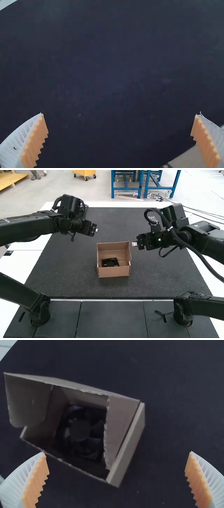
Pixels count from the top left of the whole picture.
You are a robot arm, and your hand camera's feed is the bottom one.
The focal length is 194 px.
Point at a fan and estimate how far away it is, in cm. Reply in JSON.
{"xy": [82, 432], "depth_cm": 35.4}
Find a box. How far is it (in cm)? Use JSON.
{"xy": [126, 451], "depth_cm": 27.4}
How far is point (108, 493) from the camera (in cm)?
32.8
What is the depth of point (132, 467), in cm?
34.0
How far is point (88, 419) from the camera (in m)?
0.370
